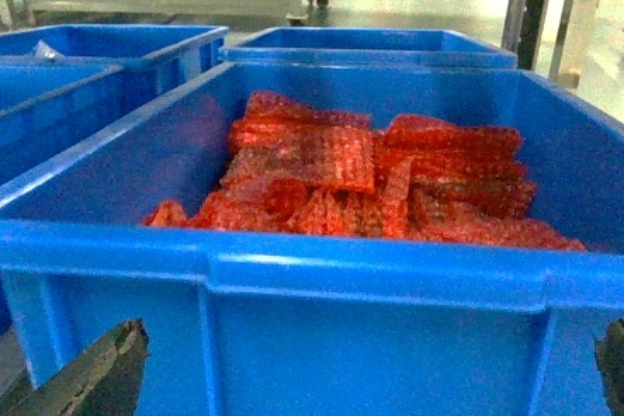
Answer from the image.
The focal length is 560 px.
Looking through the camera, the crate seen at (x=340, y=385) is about 237 millimeters away.
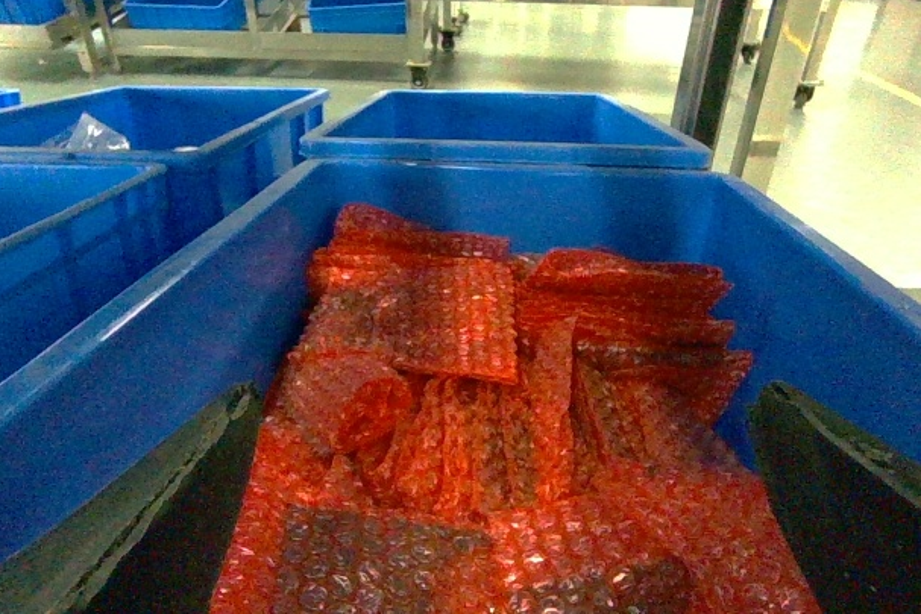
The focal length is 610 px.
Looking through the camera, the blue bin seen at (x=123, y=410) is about 241 millimeters away.
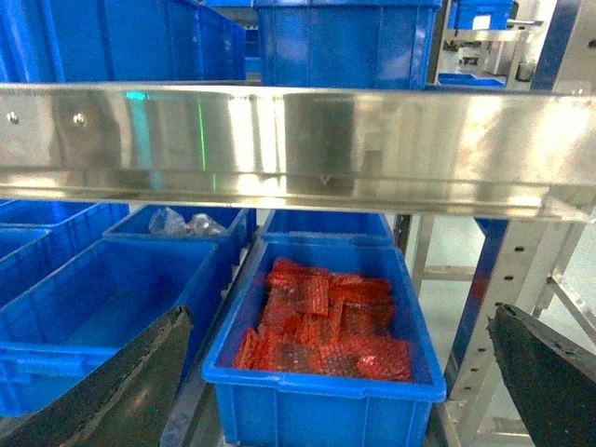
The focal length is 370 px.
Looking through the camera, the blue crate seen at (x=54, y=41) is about 373 millimeters away.
